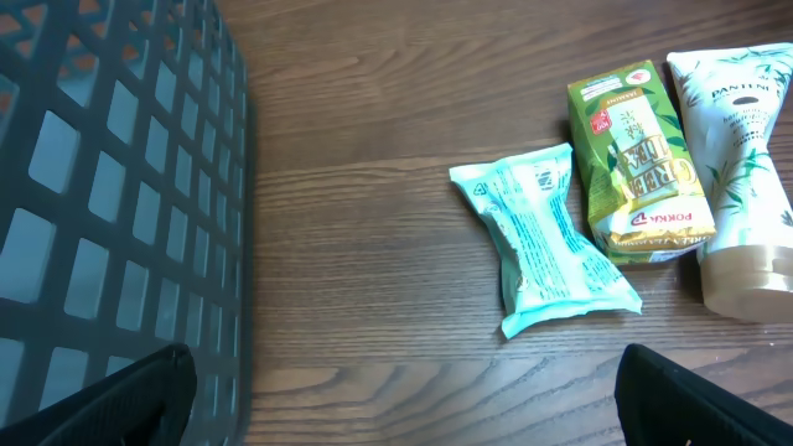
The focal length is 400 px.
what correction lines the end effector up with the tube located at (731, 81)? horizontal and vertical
22.7 centimeters right, then 4.0 centimeters up
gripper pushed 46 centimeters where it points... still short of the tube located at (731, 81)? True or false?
false
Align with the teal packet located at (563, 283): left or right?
right
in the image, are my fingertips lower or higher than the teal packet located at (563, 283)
lower
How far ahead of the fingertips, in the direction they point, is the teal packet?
about 12.8 centimeters
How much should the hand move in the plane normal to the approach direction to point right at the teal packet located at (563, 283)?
9.8 centimeters right, then 6.4 centimeters down
